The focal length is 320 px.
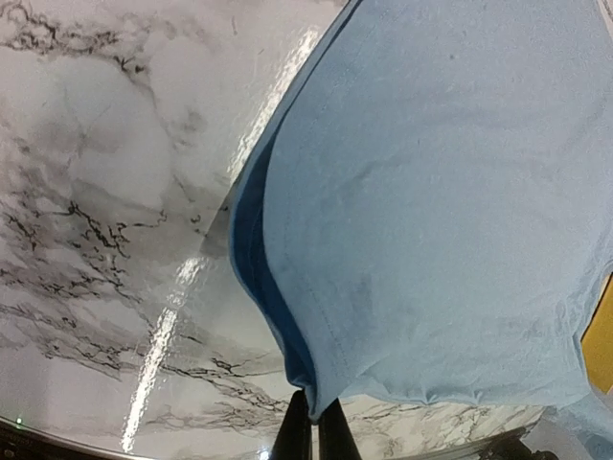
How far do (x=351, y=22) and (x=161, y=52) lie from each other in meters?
0.091

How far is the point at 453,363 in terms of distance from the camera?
0.264 metres

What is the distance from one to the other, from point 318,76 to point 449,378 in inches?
11.02

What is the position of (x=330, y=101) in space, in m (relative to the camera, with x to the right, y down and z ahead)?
(0.009, -0.065, 0.146)

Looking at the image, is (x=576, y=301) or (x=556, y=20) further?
(x=576, y=301)

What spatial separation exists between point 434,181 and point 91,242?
0.618ft

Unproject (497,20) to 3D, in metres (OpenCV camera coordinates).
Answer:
(0.129, -0.150, 0.165)

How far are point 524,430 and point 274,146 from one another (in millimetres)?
840

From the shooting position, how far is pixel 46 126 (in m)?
0.099

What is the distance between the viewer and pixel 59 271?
12.0 centimetres

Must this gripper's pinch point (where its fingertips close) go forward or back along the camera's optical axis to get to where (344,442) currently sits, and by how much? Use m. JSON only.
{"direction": "back", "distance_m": 0.029}

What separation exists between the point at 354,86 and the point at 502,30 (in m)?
0.136

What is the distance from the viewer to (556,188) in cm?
24.8

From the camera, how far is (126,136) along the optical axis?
0.381 feet

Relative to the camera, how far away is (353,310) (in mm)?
195

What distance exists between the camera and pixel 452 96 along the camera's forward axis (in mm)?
169

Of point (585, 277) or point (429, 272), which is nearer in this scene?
point (429, 272)

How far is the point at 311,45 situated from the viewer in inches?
5.22

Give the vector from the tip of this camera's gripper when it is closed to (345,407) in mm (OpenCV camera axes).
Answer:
(24, 80, 134)

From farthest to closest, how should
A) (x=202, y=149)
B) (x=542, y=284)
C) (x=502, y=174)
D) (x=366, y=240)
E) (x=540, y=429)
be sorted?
(x=540, y=429), (x=542, y=284), (x=502, y=174), (x=366, y=240), (x=202, y=149)

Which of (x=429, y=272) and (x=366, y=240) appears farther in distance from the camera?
(x=429, y=272)

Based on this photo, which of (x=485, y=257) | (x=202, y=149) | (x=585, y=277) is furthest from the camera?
(x=585, y=277)

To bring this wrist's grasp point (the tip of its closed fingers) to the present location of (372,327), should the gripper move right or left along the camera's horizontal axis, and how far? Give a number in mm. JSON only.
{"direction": "right", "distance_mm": 38}

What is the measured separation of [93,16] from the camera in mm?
91

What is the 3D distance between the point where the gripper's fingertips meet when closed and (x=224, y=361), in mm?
95

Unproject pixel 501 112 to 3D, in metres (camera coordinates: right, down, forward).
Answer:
(0.132, -0.087, 0.189)

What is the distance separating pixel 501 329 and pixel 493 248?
0.108m
